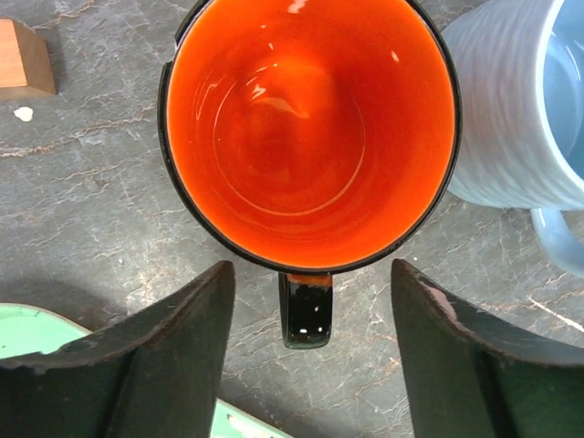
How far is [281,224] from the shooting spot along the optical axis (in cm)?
17.8

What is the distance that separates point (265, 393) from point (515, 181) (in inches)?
6.30

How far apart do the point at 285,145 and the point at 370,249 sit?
85 mm

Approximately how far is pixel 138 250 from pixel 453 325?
0.155 meters

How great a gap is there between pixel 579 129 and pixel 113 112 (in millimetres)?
232

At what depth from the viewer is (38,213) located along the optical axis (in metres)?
0.187

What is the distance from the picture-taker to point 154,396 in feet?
0.250

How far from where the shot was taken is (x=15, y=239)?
187mm

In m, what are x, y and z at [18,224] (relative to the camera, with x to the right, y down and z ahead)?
(-0.124, 0.003, 0.186)

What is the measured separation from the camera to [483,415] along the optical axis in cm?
6.6

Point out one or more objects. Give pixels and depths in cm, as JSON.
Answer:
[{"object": "orange mug", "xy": [311, 128], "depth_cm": 18.5}]

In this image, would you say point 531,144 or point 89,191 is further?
point 89,191

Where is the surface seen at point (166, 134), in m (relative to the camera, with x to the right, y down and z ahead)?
(-0.033, -0.022, 0.107)

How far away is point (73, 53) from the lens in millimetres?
180

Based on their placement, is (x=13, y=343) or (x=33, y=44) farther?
(x=13, y=343)

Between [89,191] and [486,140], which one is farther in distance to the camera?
[89,191]

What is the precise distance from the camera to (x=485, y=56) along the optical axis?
0.136 metres

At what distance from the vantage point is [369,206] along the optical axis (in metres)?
0.151
